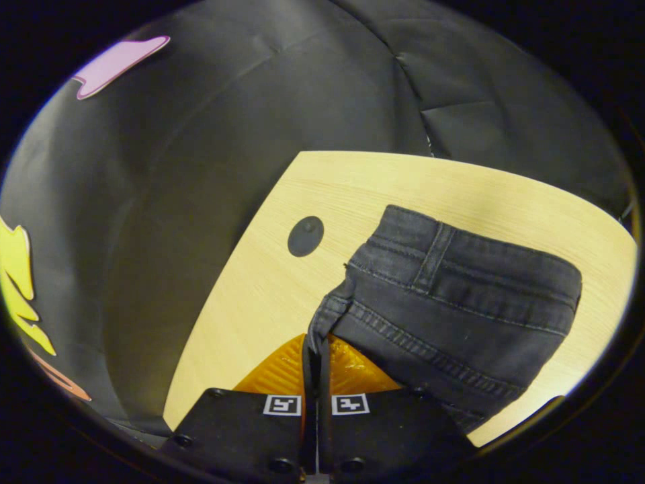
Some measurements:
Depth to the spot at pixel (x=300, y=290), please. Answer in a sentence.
I'd estimate 23.0 cm.

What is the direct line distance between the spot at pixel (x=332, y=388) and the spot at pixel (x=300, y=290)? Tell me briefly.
Straight line: 16.0 cm.

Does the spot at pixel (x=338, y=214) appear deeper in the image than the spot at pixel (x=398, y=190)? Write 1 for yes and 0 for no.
1

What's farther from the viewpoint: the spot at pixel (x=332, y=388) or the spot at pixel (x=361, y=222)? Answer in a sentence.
The more distant is the spot at pixel (x=361, y=222).

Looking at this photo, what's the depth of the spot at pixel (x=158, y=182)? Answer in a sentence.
The camera is 23.6 cm from the spot at pixel (x=158, y=182).

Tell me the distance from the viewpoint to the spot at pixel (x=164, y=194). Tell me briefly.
Somewhere near 24.9 cm.

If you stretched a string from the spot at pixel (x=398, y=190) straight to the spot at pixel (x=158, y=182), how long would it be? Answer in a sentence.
That's roughly 31.7 cm.

